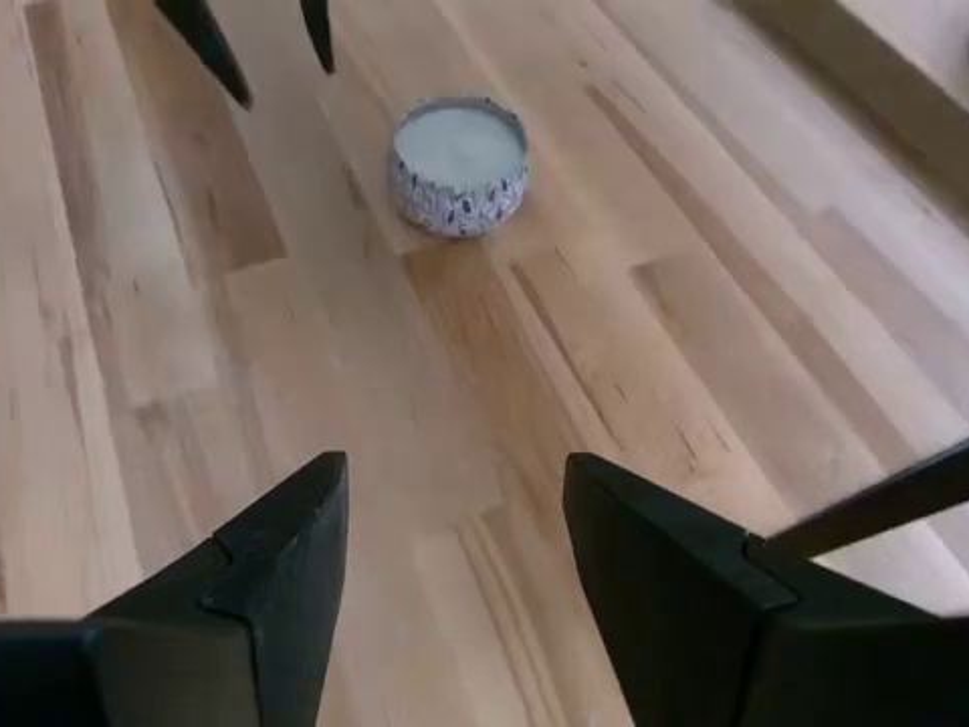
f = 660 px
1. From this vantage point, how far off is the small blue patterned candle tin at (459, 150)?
28.4 cm
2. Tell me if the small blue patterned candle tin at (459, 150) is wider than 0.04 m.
Yes
